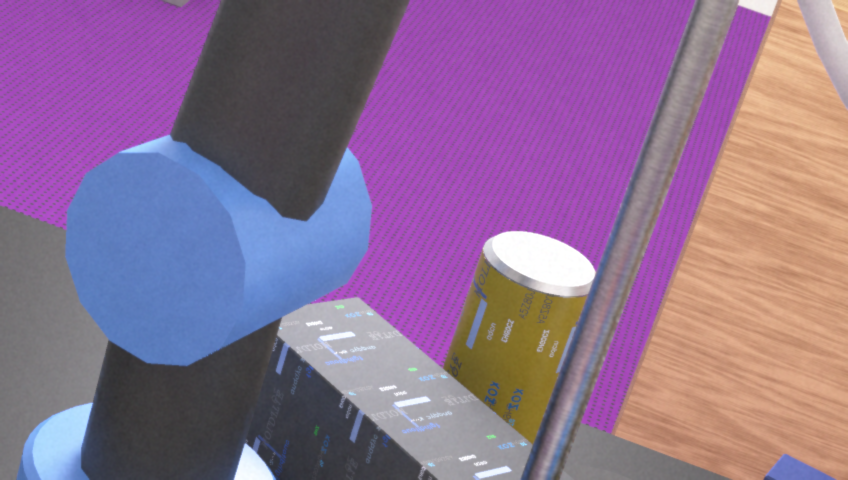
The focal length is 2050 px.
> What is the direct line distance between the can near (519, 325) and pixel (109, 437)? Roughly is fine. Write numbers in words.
Twenty-five centimetres
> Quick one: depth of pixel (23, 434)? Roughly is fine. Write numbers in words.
One hundred four centimetres
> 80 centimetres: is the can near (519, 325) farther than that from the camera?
Yes
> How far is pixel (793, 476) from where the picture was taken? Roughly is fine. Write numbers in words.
One hundred sixteen centimetres
